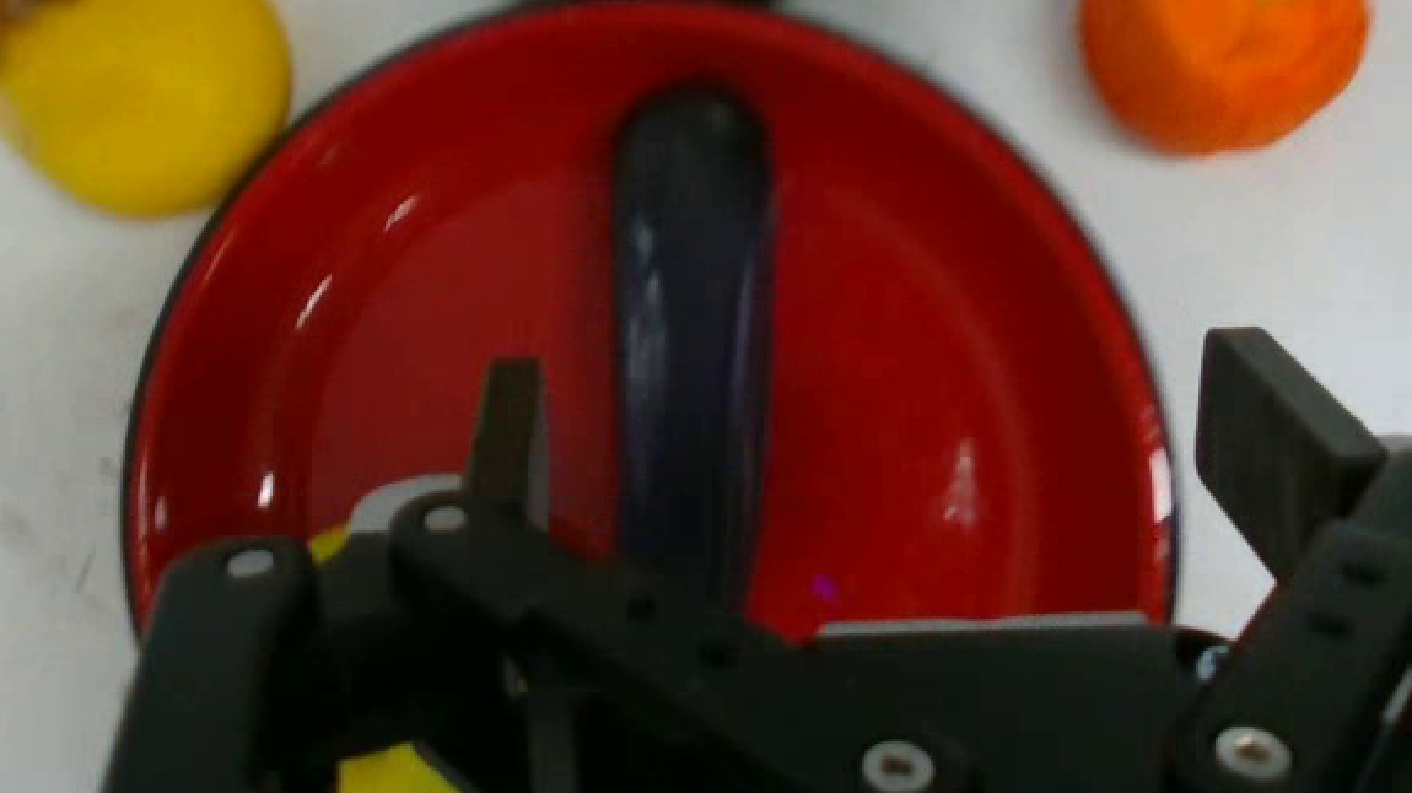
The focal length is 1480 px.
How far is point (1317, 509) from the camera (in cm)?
15.0
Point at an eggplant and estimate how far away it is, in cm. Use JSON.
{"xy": [693, 295], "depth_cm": 33.8}
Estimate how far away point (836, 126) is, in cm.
35.3
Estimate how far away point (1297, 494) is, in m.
0.156
